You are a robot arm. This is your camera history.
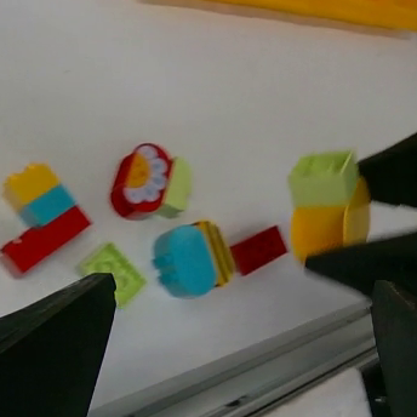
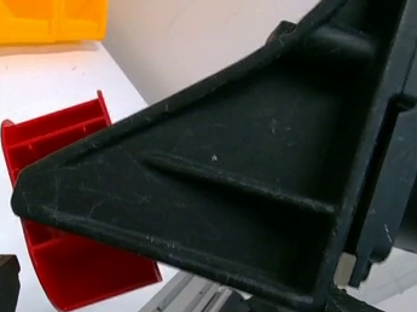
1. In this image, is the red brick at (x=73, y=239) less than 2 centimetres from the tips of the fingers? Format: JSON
{"estimate": false}
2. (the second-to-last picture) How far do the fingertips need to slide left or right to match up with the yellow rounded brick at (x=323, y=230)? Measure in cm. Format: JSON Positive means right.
{"right_cm": 4.1}
